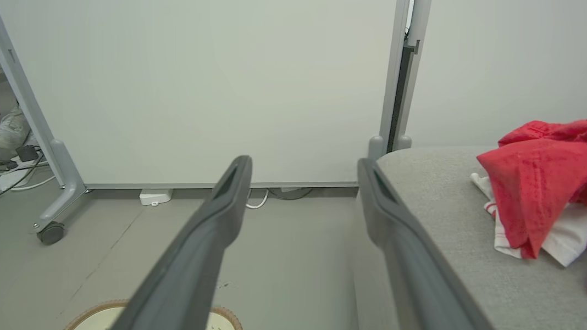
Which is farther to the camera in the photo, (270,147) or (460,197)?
(270,147)

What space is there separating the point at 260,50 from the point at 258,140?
9.69 inches

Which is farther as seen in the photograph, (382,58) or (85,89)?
(85,89)

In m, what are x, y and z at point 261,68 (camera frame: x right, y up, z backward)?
(-0.081, 0.240, -0.661)

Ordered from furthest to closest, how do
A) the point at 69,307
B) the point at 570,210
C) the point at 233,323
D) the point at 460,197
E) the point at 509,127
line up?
the point at 509,127 > the point at 69,307 > the point at 233,323 > the point at 460,197 > the point at 570,210

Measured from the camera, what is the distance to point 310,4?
1.899 feet

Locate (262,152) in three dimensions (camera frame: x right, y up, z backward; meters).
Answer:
(-0.092, 0.037, -0.794)

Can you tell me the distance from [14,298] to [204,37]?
769mm

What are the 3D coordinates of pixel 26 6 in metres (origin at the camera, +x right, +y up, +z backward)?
(-0.634, 0.374, -0.605)

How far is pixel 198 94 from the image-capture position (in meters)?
0.704

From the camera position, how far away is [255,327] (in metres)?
0.570

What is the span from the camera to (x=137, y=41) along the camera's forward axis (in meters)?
0.639

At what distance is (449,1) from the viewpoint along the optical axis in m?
0.551

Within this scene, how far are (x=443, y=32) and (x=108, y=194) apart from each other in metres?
1.146

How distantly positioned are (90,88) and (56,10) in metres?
0.189

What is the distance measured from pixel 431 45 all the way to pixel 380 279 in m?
0.555

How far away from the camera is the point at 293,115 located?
725mm

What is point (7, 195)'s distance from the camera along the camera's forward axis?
3.209 ft

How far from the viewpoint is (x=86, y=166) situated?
2.788 feet

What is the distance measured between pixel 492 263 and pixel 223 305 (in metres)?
0.545

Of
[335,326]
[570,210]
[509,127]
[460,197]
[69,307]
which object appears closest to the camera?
[570,210]

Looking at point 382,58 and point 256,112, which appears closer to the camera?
point 382,58

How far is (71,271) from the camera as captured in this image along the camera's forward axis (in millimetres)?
699
